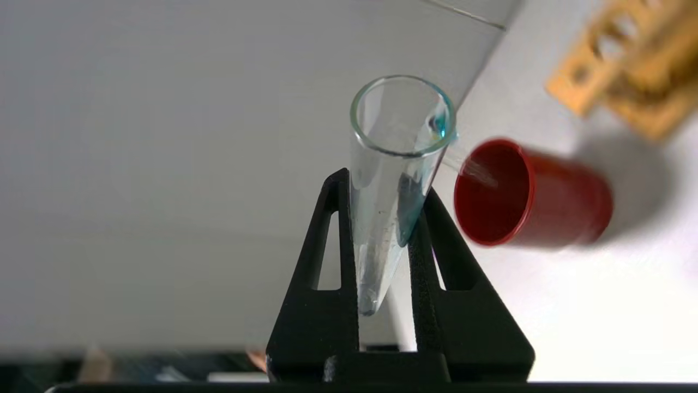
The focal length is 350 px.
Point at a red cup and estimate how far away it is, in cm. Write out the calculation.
Location: (531, 200)
Edges: (532, 246), (534, 151)
Size in pixels = sqrt((534 - 532)^2 + (246 - 151)^2) = 95 px
Real size ≈ 6.8 cm
Distance = focal length * real size / size in pixels = 350 * 6.8 / 95 = 25.1 cm
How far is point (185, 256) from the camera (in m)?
0.590
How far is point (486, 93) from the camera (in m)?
0.414
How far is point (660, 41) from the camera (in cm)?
23.5
